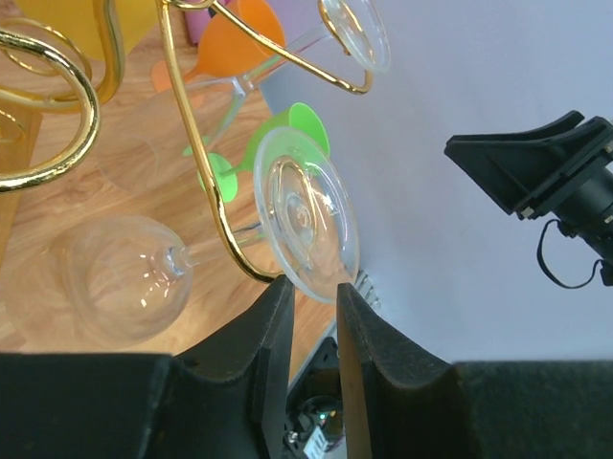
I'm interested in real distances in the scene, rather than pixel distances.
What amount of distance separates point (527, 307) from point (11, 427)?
855 mm

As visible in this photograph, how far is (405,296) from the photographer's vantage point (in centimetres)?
86.9

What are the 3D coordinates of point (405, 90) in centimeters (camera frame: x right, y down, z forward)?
(16.8, -23.6, 69.8)

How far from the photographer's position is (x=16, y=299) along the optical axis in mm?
357

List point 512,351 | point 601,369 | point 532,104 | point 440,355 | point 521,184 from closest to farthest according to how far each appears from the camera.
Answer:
point 601,369, point 521,184, point 532,104, point 512,351, point 440,355

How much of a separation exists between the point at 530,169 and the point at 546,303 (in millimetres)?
500

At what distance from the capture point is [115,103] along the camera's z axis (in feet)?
1.603

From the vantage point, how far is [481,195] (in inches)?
28.04

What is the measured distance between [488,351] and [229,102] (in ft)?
2.559

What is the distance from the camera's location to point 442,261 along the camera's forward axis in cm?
79.6

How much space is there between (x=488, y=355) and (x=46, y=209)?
812mm

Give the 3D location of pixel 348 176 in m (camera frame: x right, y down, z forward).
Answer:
(0.082, -0.104, 0.811)

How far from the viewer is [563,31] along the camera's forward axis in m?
0.568

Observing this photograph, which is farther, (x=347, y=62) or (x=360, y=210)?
(x=360, y=210)

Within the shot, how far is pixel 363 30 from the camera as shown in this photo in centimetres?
21.8

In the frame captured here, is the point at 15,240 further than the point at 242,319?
Yes

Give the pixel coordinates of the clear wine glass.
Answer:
(125,277)

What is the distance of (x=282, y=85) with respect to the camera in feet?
2.616
